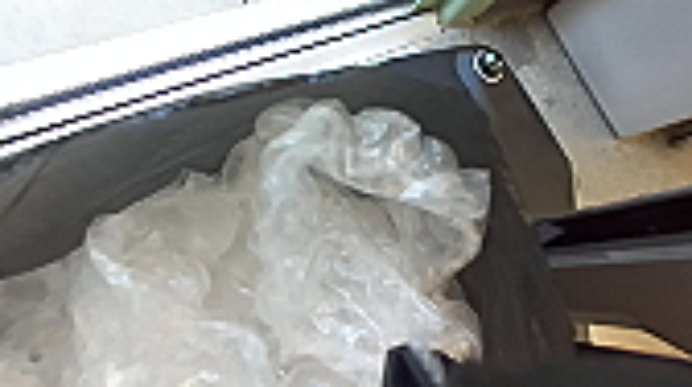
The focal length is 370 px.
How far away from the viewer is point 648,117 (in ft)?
3.51

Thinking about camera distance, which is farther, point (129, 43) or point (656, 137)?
point (656, 137)

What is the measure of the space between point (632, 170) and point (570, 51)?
1.374 feet

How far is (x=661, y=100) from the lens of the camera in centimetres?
102.7

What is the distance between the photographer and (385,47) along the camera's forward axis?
90.4 cm

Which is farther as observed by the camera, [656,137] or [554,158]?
[656,137]

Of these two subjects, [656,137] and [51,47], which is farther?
[656,137]

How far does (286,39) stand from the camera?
79.6 cm

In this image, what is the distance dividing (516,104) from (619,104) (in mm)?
762

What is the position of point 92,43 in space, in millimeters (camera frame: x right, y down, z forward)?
(-479, -285, 706)

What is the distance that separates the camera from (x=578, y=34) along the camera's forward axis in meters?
1.10

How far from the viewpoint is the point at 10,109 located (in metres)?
0.59

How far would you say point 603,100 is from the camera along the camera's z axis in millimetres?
1143

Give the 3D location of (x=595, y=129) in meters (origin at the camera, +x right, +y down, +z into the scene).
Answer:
(0.768, -0.197, 1.148)

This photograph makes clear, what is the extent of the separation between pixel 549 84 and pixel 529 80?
0.08 metres

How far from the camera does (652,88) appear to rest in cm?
103.0

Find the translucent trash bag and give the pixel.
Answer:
(331, 277)

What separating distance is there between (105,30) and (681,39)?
130.4cm
